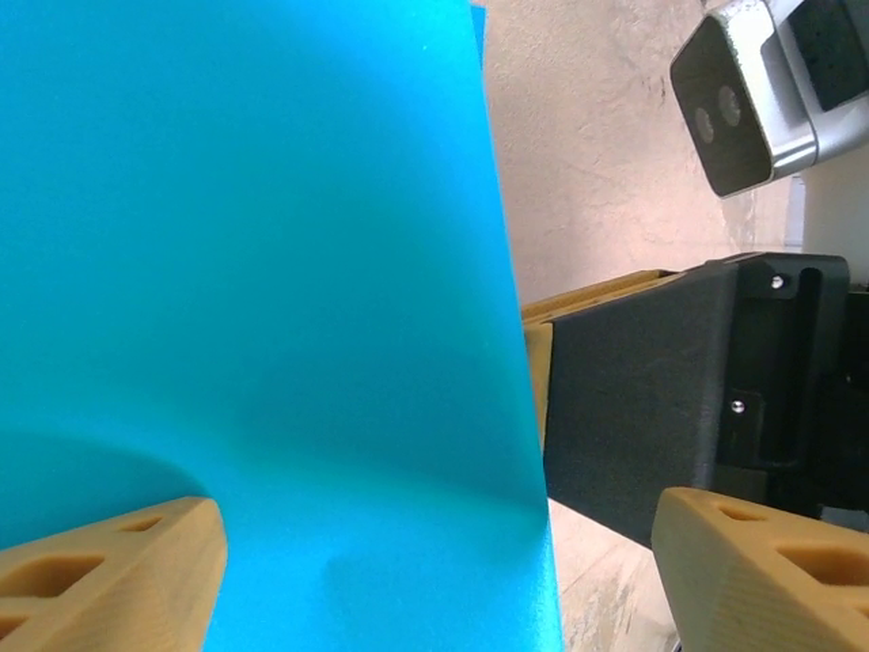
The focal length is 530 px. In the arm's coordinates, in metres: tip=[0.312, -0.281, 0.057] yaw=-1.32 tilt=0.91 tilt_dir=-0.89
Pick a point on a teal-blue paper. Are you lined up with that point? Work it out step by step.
Teal-blue paper: pixel (245, 299)
Going straight down, the gripper lands at: (375, 491)
Gap right in the image ~ -0.020 m
Gap up in the image ~ 0.038 m
Image right, in the arm's axes = (cos(yaw), sin(yaw)) = (cos(-1.32), sin(-1.32)) = (0.248, -0.969)
Image up, in the arm's axes = (-sin(yaw), cos(yaw)) = (0.969, 0.248)
Move = gap right * image right + gap up * image up = -0.020 * (0.248, -0.969) + 0.038 * (0.969, 0.248) = (0.032, 0.029) m
Goal = tip + move = (0.312, -0.281) + (0.032, 0.029) = (0.344, -0.252) m
Distance to move = sqrt(0.032**2 + 0.029**2) = 0.043 m
Lined up (within 0.02 m)? 0.043 >= 0.02, so no
